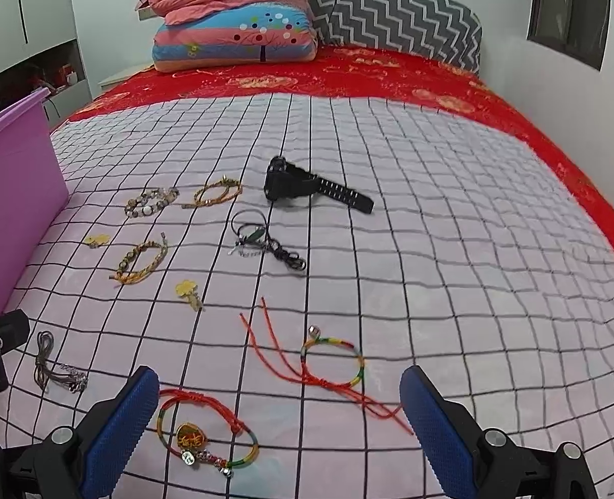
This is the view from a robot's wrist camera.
Q: Where along the depth axis is pixel (x=222, y=215), counting from the camera? (Unit: cm) Format: JSON
A: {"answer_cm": 35.9}
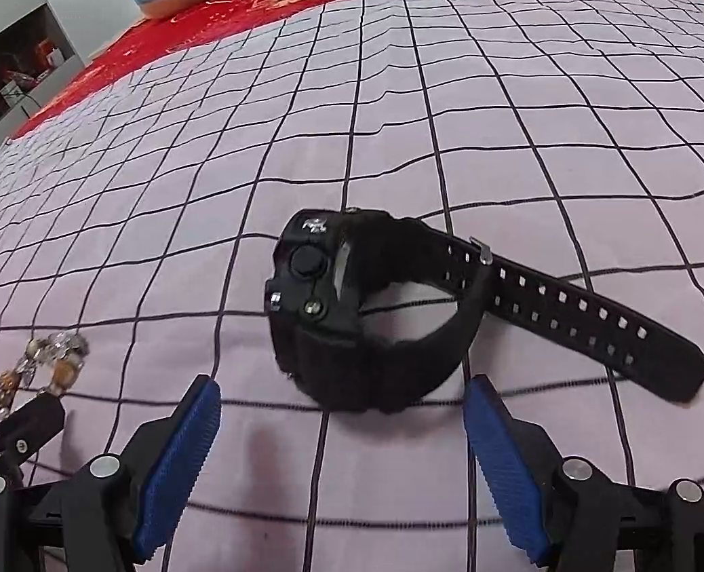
Q: Where along the depth axis is pixel (x=313, y=159), counting from the camera? (Unit: cm) Format: JSON
A: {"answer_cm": 21.7}
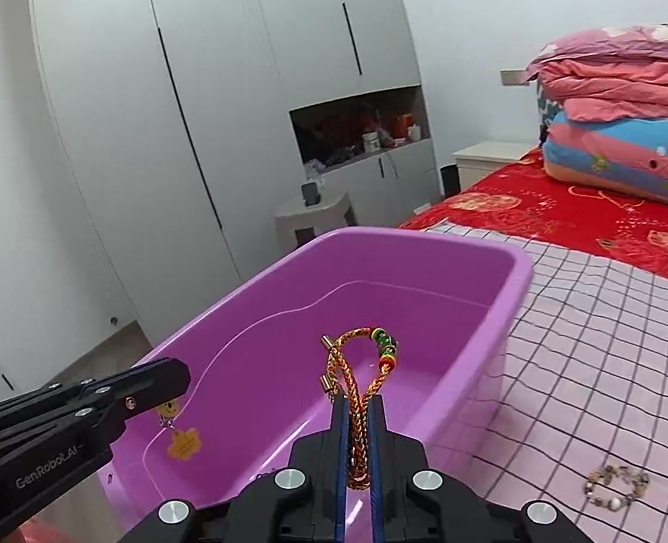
Q: Where along the depth axis is pixel (x=330, y=328), counting from the camera? (Unit: cm) Format: JSON
A: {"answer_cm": 44.6}
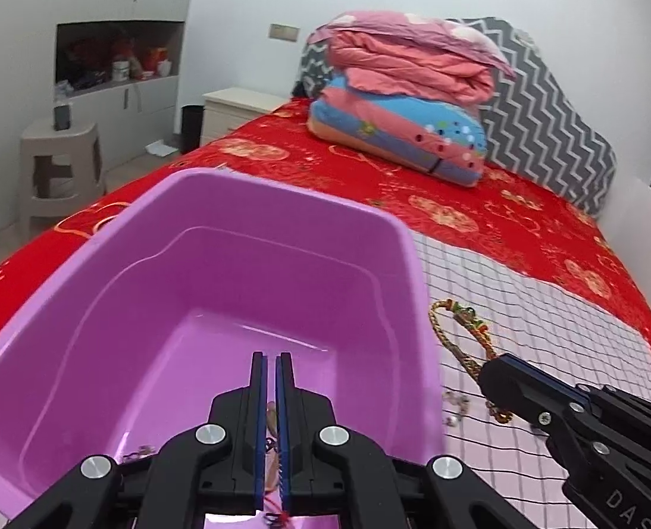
Q: Where along the depth axis is pixel (x=301, y=353), counting from the camera? (Unit: cm) Format: JSON
A: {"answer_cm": 44.0}
